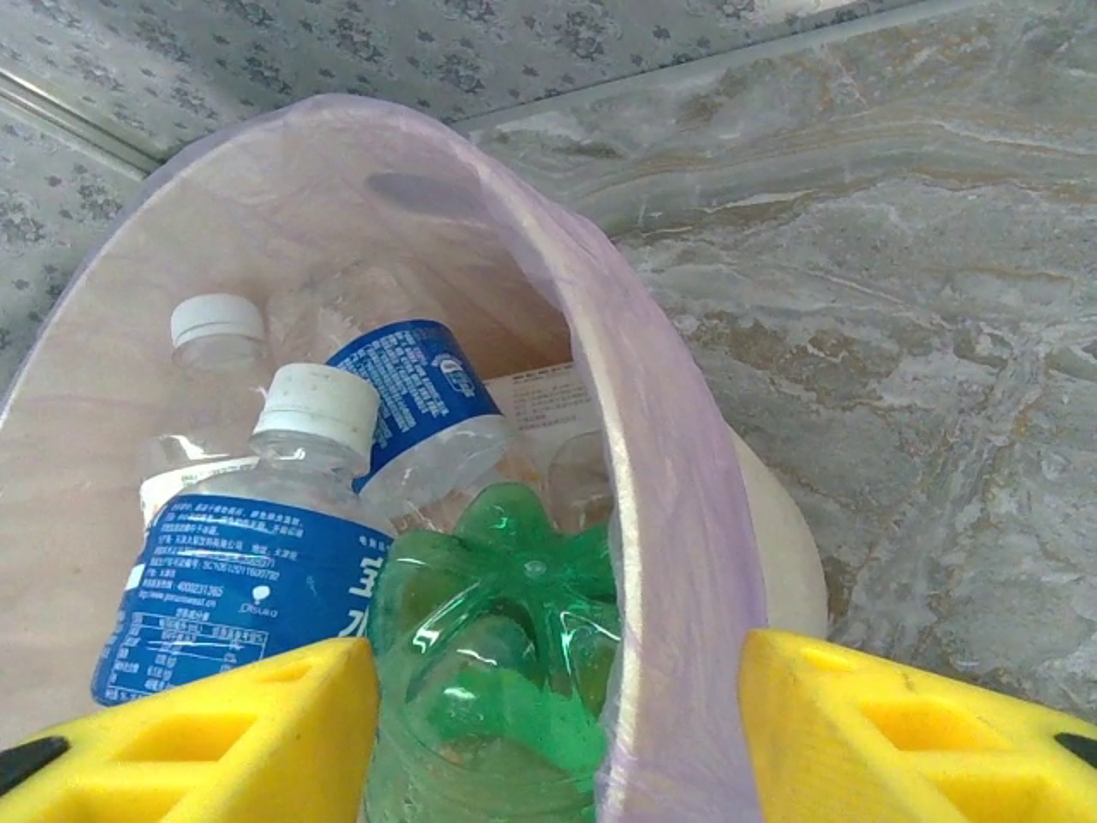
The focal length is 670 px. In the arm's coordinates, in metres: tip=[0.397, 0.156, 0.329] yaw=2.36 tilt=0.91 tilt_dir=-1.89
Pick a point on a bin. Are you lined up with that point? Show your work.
Bin: at (669, 566)
Spot straight below the gripper: (598, 663)
Error right in the picture ≈ 0.009 m
Error up in the picture ≈ 0.015 m
Picture right, in the arm's axes = (cos(yaw), sin(yaw)) = (cos(2.36), sin(2.36)) = (-0.710, 0.704)
Picture up, in the arm's axes = (-sin(yaw), cos(yaw)) = (-0.704, -0.710)
Move = error right × picture right + error up × picture up = 0.009 × (-0.710, 0.704) + 0.015 × (-0.704, -0.710) = (-0.017, -0.004) m
New position = tip + move = (0.397, 0.156) + (-0.017, -0.004) = (0.380, 0.152) m
Distance to move = √((-0.017)² + (-0.004)²) = 0.017 m
Lined up (within 0.02 m)? 0.017 < 0.02, so yes
